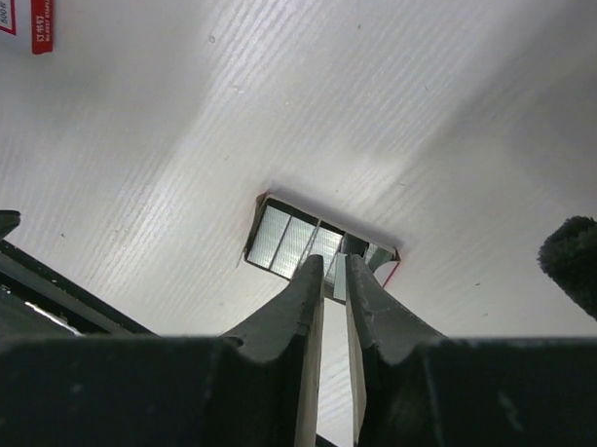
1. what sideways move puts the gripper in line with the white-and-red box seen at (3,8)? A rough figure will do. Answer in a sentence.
In the left-right direction, the white-and-red box is displaced from the claw by 13 centimeters left.
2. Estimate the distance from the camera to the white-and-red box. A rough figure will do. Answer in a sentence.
The distance between the lens and the white-and-red box is 16 centimeters.
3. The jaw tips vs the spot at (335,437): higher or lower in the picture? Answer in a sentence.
In the picture, the jaw tips appear higher than the spot at (335,437).
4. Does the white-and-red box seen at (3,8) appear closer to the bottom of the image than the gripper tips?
No.
